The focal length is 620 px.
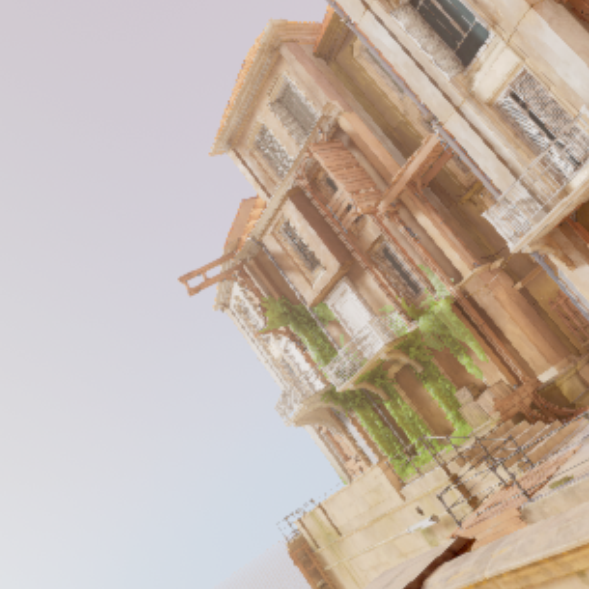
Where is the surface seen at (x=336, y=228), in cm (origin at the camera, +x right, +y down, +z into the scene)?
(168, -243, 2590)

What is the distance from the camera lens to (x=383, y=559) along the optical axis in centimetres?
2152

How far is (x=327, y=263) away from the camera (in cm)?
2637

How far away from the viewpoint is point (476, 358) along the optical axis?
22741 millimetres

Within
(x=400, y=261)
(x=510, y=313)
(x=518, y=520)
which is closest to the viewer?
(x=518, y=520)

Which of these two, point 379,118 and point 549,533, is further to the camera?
point 379,118

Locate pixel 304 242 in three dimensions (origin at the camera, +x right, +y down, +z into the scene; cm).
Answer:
(38, -201, 2718)

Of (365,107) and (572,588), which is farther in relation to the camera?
(365,107)

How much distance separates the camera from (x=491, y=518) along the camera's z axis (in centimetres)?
1230

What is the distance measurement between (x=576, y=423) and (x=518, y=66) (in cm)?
929

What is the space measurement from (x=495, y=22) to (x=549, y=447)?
10.5m

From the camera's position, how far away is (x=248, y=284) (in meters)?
29.8

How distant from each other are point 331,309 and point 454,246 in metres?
6.47

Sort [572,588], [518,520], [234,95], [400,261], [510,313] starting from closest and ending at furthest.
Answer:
1. [572,588]
2. [518,520]
3. [510,313]
4. [400,261]
5. [234,95]

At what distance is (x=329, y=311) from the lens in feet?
90.3

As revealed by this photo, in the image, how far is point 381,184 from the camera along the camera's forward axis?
24384 millimetres

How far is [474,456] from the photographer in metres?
17.7

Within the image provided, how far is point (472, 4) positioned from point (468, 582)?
55.6 feet

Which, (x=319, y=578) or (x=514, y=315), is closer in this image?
(x=514, y=315)

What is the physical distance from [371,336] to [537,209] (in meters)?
8.89

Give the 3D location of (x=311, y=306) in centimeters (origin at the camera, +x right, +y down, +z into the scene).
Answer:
(75, 69, 2759)

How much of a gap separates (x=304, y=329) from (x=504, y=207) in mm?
14171

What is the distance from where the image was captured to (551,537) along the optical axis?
73.0 inches
